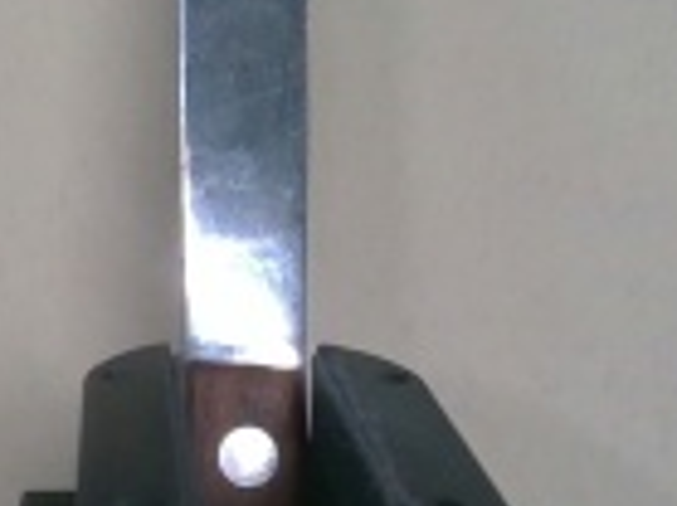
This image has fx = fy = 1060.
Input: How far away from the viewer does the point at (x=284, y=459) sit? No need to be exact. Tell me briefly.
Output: Depth: 9 centimeters.
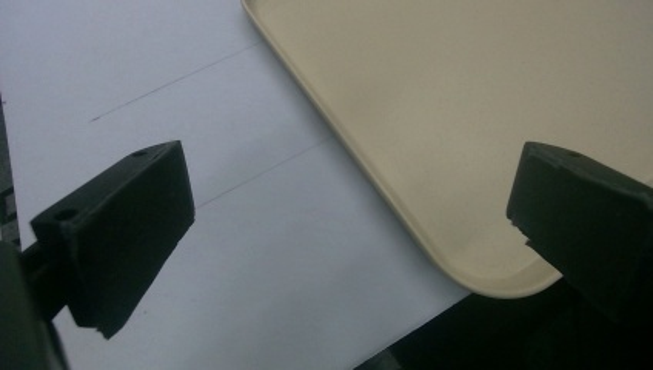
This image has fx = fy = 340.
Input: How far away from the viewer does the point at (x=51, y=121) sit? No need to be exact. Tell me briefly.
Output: Depth: 20 centimeters.
